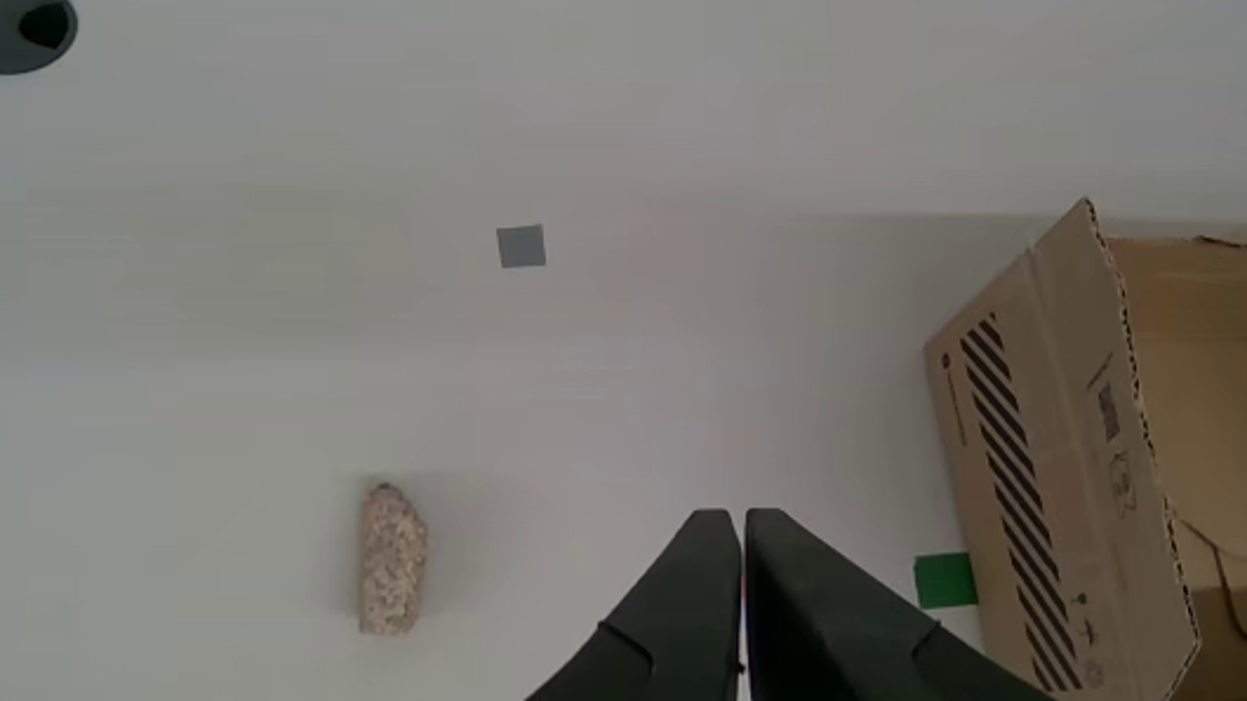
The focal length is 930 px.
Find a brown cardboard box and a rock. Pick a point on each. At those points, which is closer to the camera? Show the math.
Brown cardboard box: pixel (1243, 452), depth ≈ 50.5 cm
Rock: pixel (396, 539), depth ≈ 39.4 cm
Depths: 39.4 < 50.5
Closer: rock
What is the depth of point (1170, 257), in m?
0.433
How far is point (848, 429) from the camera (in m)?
0.464
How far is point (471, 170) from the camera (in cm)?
48.3
